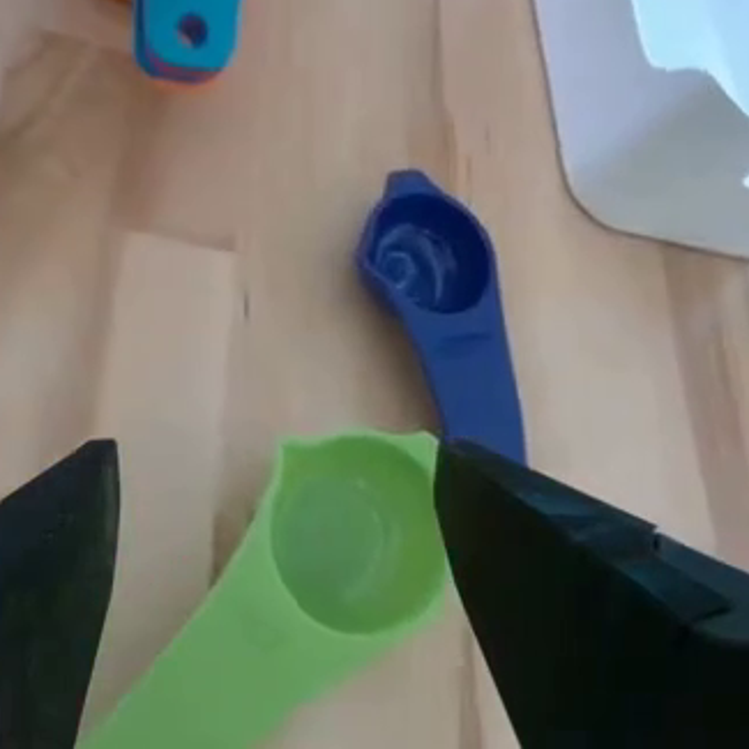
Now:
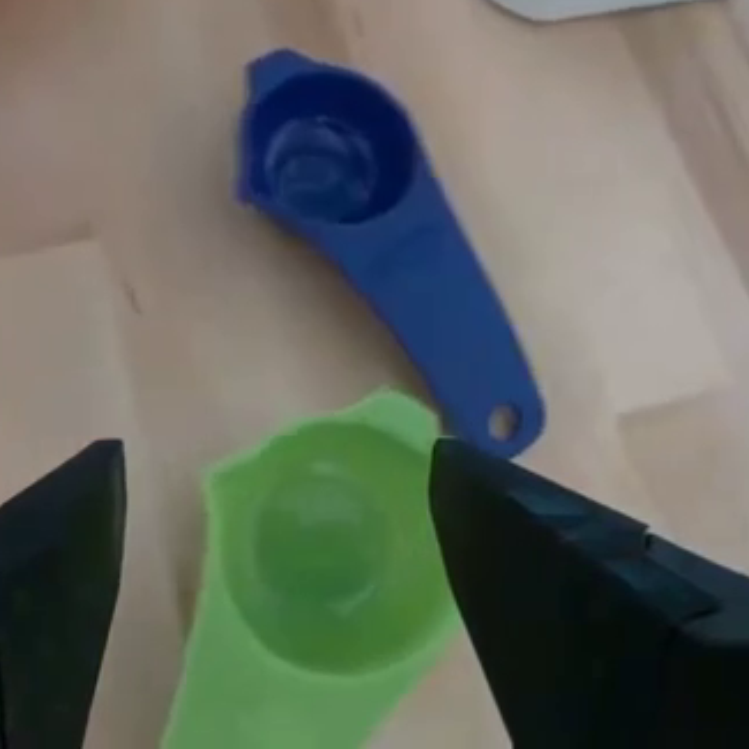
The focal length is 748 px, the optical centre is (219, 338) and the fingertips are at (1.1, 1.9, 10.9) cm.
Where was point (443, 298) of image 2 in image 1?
[480, 390]
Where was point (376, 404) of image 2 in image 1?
[417, 440]
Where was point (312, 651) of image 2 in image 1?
[316, 613]
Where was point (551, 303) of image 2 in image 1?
[554, 431]
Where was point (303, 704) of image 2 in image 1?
[302, 645]
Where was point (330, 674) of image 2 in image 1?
[330, 629]
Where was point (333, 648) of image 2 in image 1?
[330, 618]
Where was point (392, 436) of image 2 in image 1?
[420, 468]
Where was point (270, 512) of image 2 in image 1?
[308, 500]
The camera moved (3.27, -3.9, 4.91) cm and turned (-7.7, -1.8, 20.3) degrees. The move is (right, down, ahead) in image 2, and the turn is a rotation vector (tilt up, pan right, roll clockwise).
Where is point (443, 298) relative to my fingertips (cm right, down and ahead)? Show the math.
Match in image 1: (480, 390)
Lens distortion: small
Corrected for the turn = (480, 390) rotated by (7.7, 1.8, -20.3) degrees = (492, 191)
Shift in y = 191 - 298 = -107 px
Pixels from centre = 191 - 338 = -147 px
Depth = (focal length * move down - pixels from centre * move ahead) / shift = (748 * (-3.9) - (-147) * 4.91) / (-107) = (-2917.2 - (-721.77)) / (-107) = -2195.43 / (-107) = 20.5 cm
Right of the camera = (x - centre x) * depth / focal length = (443 - 219) * 20.5 / 748 = 6.1 cm
Down from the camera = (y - centre y) * depth / focal length = (298 - 338) * 20.5 / 748 = -1.1 cm
From the fingertips = (right, down, depth) - fingertips = (6.1, -1.1, 20.5) - (1.1, 1.9, 10.9) = (5.0, -3.0, 9.6) cm
Between the fingers? no
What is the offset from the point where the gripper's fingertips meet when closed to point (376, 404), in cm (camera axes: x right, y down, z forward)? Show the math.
Match in image 1: (417, 440)
Lens distortion: small
Corrected for the turn = (417, 440) rotated by (7.7, 1.8, -20.3) degrees = (447, 262)
Shift in y = 262 - 404 = -142 px
Pixels from centre = 262 - 338 = -76 px
Depth = (focal length * move down - pixels from centre * move ahead) / shift = (748 * (-3.9) - (-76) * 4.91) / (-142) = (-2917.2 - (-373.16)) / (-142) = -2544.04 / (-142) = 17.9 cm
Right of the camera = (x - centre x) * depth / focal length = (376 - 219) * 17.9 / 748 = 3.8 cm
Down from the camera = (y - centre y) * depth / focal length = (404 - 338) * 17.9 / 748 = 1.6 cm
From the fingertips = (right, down, depth) - fingertips = (3.8, 1.6, 17.9) - (1.1, 1.9, 10.9) = (2.7, -0.3, 7.0) cm
Between the fingers? no
